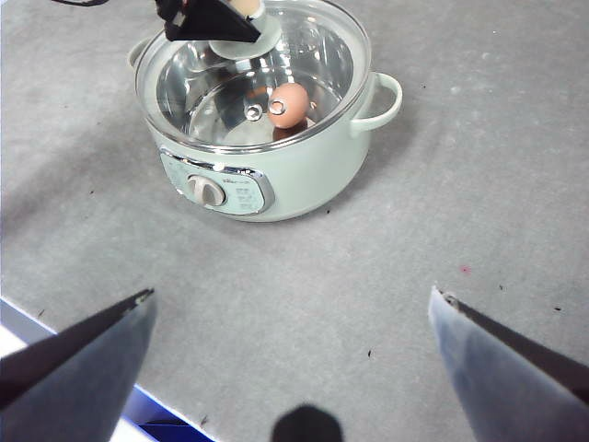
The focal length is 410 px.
Looking from the gripper camera, is the egg or the pot at (276, 184) the one farther from the fingertips?
The egg

As the camera sees it, how much left or right, up or down, and forward or back does the egg at (291, 104) need to travel to get to the lid at (211, 92)?
Left 96 mm, up 30 mm, forward 59 mm

